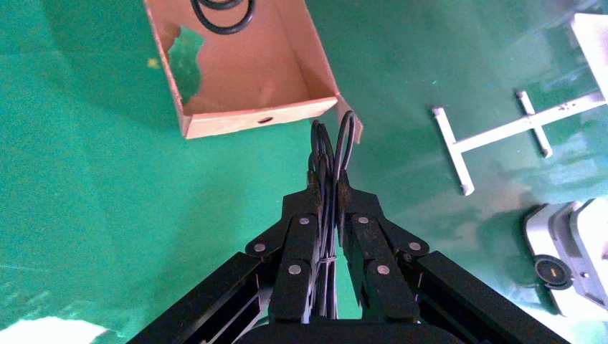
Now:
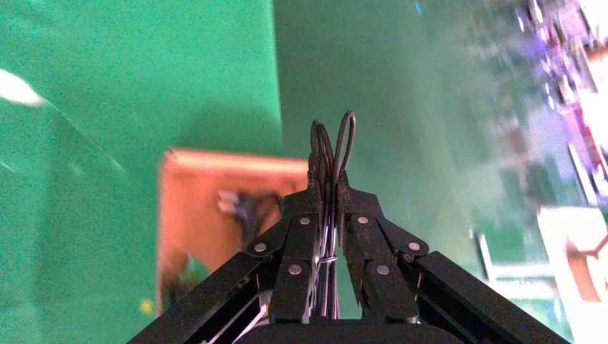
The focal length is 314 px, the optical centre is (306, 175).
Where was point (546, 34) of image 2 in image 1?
out of view
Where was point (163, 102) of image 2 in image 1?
out of view
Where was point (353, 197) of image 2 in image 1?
on the gripper
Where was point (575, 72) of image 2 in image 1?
out of view
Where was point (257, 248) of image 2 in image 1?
on the gripper
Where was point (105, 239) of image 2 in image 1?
[114, 12]
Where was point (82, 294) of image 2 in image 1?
[109, 51]
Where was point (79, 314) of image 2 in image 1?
[112, 65]
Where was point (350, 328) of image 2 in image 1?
on the gripper
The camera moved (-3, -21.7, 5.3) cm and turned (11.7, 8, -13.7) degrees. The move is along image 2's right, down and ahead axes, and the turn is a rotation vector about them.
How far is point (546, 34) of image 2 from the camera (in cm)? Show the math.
Same point in image 1: out of view, so can't triangulate
Depth by eye ~ 329.6 cm
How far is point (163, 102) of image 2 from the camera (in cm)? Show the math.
Same point in image 1: out of view, so can't triangulate
Depth by eye ~ 36.0 cm
